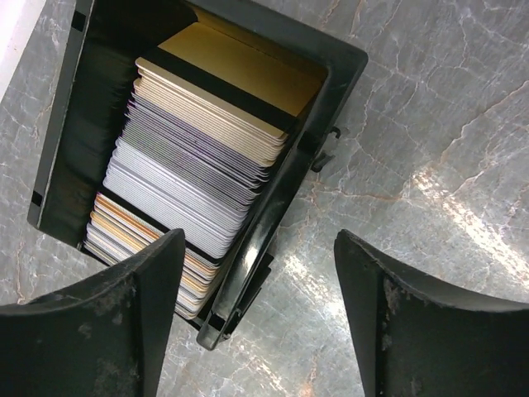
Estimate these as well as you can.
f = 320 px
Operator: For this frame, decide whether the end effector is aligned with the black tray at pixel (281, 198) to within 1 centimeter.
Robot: no
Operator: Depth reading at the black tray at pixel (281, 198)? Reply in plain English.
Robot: That's 13.4 centimeters.
